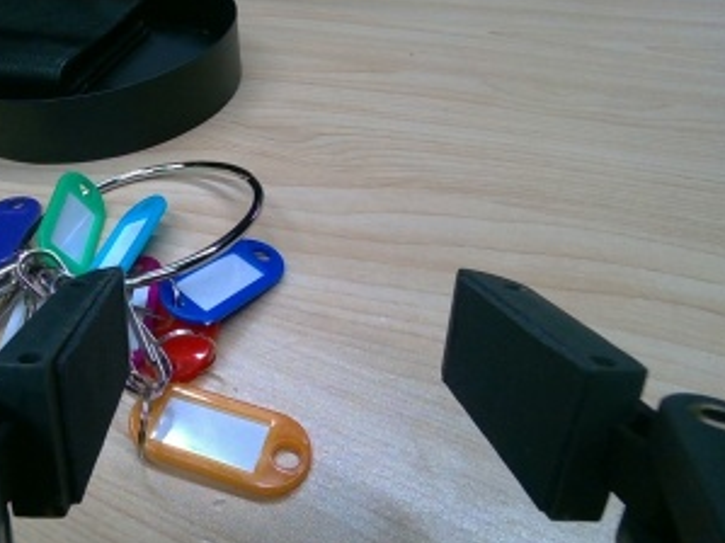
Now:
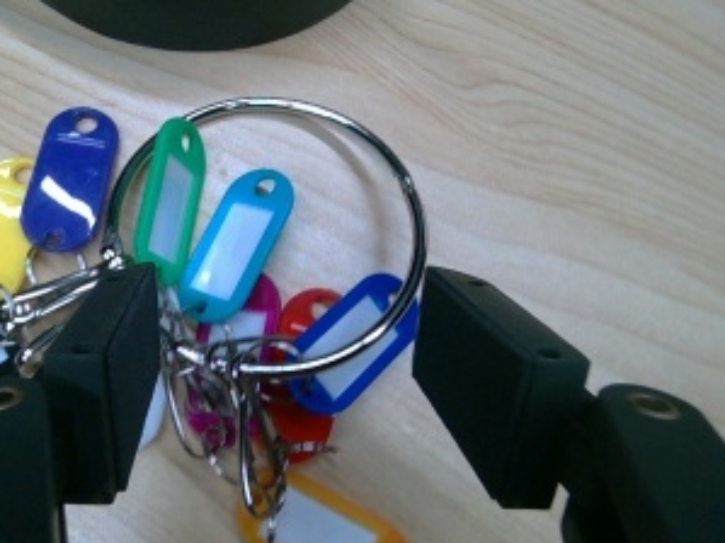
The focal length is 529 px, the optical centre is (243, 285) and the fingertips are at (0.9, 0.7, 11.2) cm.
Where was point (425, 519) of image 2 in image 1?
[317, 407]
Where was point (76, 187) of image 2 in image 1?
[3, 235]
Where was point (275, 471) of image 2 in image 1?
[154, 362]
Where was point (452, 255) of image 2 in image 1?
[307, 228]
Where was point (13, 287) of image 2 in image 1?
out of view
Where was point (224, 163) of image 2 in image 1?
[120, 210]
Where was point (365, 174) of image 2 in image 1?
[228, 196]
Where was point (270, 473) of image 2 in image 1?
[150, 365]
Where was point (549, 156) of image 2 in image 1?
[370, 163]
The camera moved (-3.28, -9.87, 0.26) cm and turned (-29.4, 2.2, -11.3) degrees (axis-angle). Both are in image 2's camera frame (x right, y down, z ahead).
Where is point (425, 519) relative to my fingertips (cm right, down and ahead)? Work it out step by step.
In image 1: (317, 407)
Lens distortion: small
With the camera's turn undone = (317, 407) rotated by (29.4, -2.2, 11.3) degrees = (299, 142)
Disparity in y = 142 - 519 = -377 px
Pixels from centre = 142 - 285 = -143 px
Depth = (focal length * move down - pixels from centre * move ahead) / disparity = (529 * (-9.87) - (-143) * 0.26) / (-377) = (-5221.23 - (-37.18)) / (-377) = -5184.05 / (-377) = 13.8 cm
Right of the camera = (x - centre x) * depth / focal length = (425 - 243) * 13.8 / 529 = 4.7 cm
Down from the camera = (y - centre y) * depth / focal length = (519 - 285) * 13.8 / 529 = 6.1 cm
From the fingertips = (right, down, depth) - fingertips = (4.7, 6.1, 13.8) - (0.9, 0.7, 11.2) = (3.8, 5.4, 2.6) cm
Between the fingers? no
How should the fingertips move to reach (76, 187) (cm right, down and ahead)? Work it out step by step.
In image 1: (3, 235)
Lens distortion: small
With the camera's turn undone = (3, 235) rotated by (29.4, -2.2, 11.3) degrees = (-35, -154)
Disparity in y = -154 - 187 = -341 px
Pixels from centre = -154 - 285 = -439 px
Depth = (focal length * move down - pixels from centre * move ahead) / disparity = (529 * (-9.87) - (-439) * 0.26) / (-341) = (-5221.23 - (-114.14)) / (-341) = -5107.09 / (-341) = 15.0 cm
Right of the camera = (x - centre x) * depth / focal length = (76 - 243) * 15.0 / 529 = -4.7 cm
Down from the camera = (y - centre y) * depth / focal length = (187 - 285) * 15.0 / 529 = -2.8 cm
From the fingertips = (right, down, depth) - fingertips = (-4.7, -2.8, 15.0) - (0.9, 0.7, 11.2) = (-5.6, -3.5, 3.8) cm
Between the fingers? no
